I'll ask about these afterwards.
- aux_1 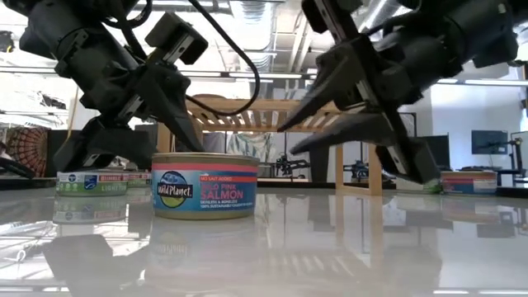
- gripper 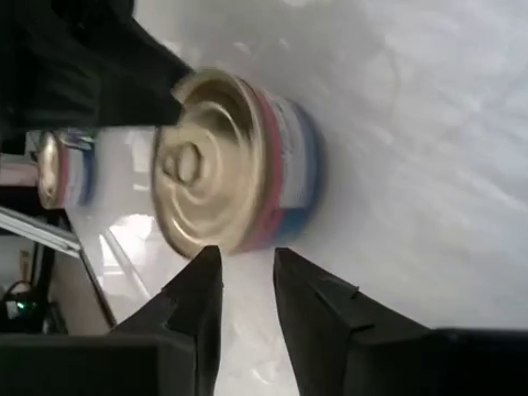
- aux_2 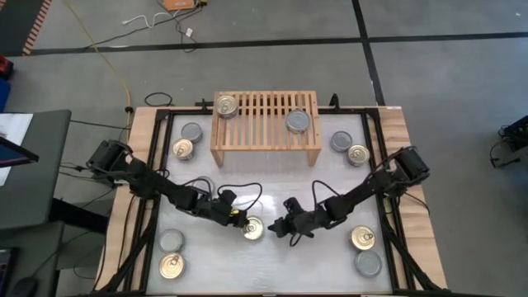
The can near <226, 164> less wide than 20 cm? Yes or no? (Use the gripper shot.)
Yes.

